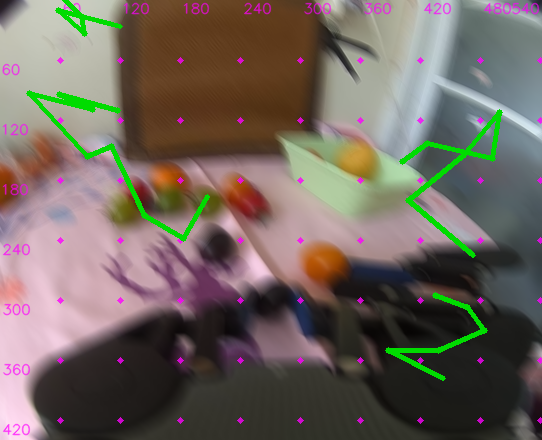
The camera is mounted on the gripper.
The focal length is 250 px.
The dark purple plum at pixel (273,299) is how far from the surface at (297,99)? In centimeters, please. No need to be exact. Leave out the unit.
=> 45
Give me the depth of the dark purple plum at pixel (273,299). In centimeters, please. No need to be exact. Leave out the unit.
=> 15
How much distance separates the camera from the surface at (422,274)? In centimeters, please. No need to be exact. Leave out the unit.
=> 16
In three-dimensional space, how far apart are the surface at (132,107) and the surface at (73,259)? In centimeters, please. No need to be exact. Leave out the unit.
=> 31
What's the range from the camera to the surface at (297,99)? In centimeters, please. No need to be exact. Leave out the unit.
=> 46
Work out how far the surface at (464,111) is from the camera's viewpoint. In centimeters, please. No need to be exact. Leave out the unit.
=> 42
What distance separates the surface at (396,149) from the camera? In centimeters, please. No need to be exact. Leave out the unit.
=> 62
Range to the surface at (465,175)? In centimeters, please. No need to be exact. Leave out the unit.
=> 47
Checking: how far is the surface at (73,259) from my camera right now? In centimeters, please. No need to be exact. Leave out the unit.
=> 16
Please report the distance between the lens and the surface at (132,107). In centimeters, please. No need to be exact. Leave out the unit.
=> 34
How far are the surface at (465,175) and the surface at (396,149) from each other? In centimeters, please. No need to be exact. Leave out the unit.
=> 21
